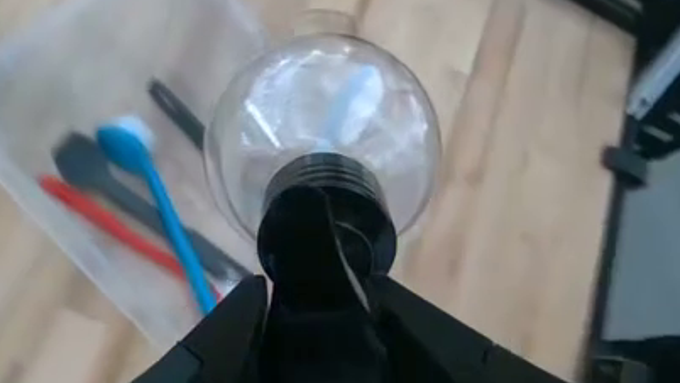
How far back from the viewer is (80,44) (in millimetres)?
467

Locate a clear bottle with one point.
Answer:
(322, 138)

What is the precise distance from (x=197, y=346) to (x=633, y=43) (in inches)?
30.47

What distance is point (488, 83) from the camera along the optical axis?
0.620 metres

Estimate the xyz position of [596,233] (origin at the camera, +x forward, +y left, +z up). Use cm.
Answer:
(61.7, -26.9, -4.5)

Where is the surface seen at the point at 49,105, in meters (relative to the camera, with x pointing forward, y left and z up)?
(0.442, 0.248, 0.073)

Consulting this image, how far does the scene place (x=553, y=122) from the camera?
638 mm

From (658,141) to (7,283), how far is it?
0.706 m

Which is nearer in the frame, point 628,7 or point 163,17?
point 163,17

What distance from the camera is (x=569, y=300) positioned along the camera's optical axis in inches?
22.83

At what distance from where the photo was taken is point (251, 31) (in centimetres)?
53.2

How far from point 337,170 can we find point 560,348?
0.509 metres

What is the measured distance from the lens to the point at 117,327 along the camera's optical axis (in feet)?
1.361

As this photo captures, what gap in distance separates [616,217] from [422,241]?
24.1 centimetres

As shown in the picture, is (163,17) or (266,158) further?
(163,17)

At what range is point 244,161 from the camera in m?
0.153

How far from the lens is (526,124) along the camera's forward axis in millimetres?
624
